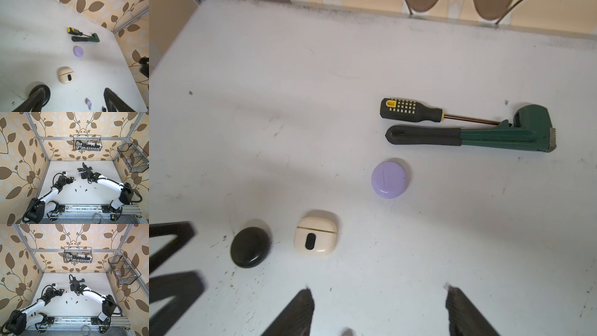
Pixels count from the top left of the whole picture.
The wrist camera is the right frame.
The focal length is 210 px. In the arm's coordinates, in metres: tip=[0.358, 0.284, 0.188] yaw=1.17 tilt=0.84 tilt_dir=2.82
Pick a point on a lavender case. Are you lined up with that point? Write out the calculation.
Lavender case: at (390, 179)
Where the gripper would land if lowered vertically: (390, 279)
Gap right in the image: about 0.005 m
Gap up in the image: about 0.115 m
Image right, in the arm's axes = (cos(yaw), sin(yaw)) = (cos(1.17), sin(1.17)) = (0.390, 0.921)
Image up, in the arm's axes = (-sin(yaw), cos(yaw)) = (-0.921, 0.390)
Move = gap right * image right + gap up * image up = 0.005 * (0.390, 0.921) + 0.115 * (-0.921, 0.390) = (-0.104, 0.049) m
New position = tip + move = (0.358, 0.284) + (-0.104, 0.049) = (0.254, 0.333) m
Length of the move = sqrt((-0.104)^2 + 0.049^2) = 0.115 m
Lined up (within 0.02 m)? 0.115 >= 0.02, so no
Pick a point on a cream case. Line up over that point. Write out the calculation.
Cream case: at (315, 238)
Where the gripper would land if lowered vertically: (390, 279)
Gap right in the image: about -0.090 m
Gap up in the image: about 0.046 m
Image right, in the arm's axes = (cos(yaw), sin(yaw)) = (cos(1.17), sin(1.17)) = (0.390, 0.921)
Image up, in the arm's axes = (-sin(yaw), cos(yaw)) = (-0.921, 0.390)
Move = gap right * image right + gap up * image up = -0.090 * (0.390, 0.921) + 0.046 * (-0.921, 0.390) = (-0.077, -0.065) m
New position = tip + move = (0.358, 0.284) + (-0.077, -0.065) = (0.281, 0.219) m
Length of the move = sqrt((-0.077)^2 + (-0.065)^2) = 0.101 m
Lined up before the move (within 0.02 m)? 0.101 >= 0.02, so no
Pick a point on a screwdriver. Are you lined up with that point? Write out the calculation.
Screwdriver: at (411, 110)
Where the gripper would land if lowered vertically: (390, 279)
Gap right in the image: about 0.038 m
Gap up in the image: about 0.207 m
Image right, in the arm's axes = (cos(yaw), sin(yaw)) = (cos(1.17), sin(1.17)) = (0.390, 0.921)
Image up, in the arm's axes = (-sin(yaw), cos(yaw)) = (-0.921, 0.390)
Move = gap right * image right + gap up * image up = 0.038 * (0.390, 0.921) + 0.207 * (-0.921, 0.390) = (-0.176, 0.116) m
New position = tip + move = (0.358, 0.284) + (-0.176, 0.116) = (0.182, 0.400) m
Length of the move = sqrt((-0.176)^2 + 0.116^2) = 0.211 m
Lined up (within 0.02 m)? 0.211 >= 0.02, so no
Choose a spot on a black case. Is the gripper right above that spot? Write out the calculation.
Black case: at (250, 248)
Where the gripper would land if lowered vertically: (390, 279)
Gap right in the image: about -0.177 m
Gap up in the image: about 0.036 m
Image right, in the arm's axes = (cos(yaw), sin(yaw)) = (cos(1.17), sin(1.17)) = (0.390, 0.921)
Image up, in the arm's axes = (-sin(yaw), cos(yaw)) = (-0.921, 0.390)
Move = gap right * image right + gap up * image up = -0.177 * (0.390, 0.921) + 0.036 * (-0.921, 0.390) = (-0.102, -0.149) m
New position = tip + move = (0.358, 0.284) + (-0.102, -0.149) = (0.256, 0.135) m
Length of the move = sqrt((-0.102)^2 + (-0.149)^2) = 0.181 m
Lined up (within 0.02 m)? 0.181 >= 0.02, so no
